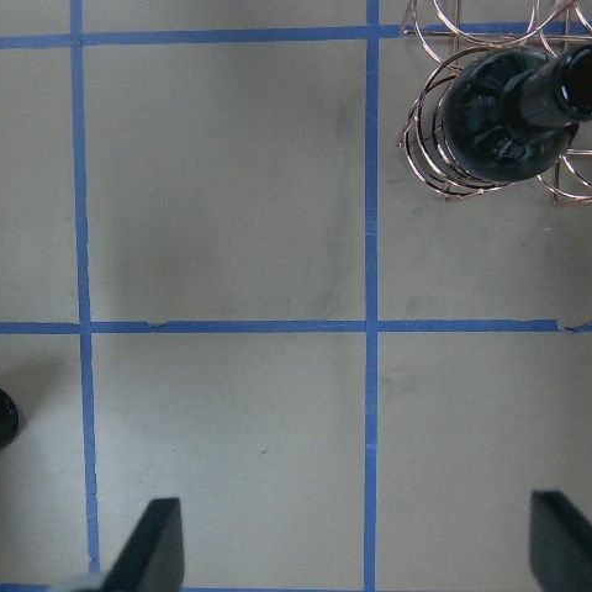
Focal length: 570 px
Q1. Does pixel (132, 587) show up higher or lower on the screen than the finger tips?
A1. Pixel (132, 587) is lower in the photo.

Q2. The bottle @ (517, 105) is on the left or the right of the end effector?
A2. I'm going with right.

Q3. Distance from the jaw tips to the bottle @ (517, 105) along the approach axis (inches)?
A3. 4.5 in in the pointing direction.

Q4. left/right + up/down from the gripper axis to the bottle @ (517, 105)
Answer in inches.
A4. It's 3.3 in right and 5.4 in up.

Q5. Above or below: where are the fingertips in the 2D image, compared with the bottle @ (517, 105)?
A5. The fingertips appear below the bottle @ (517, 105) in the 2D image.

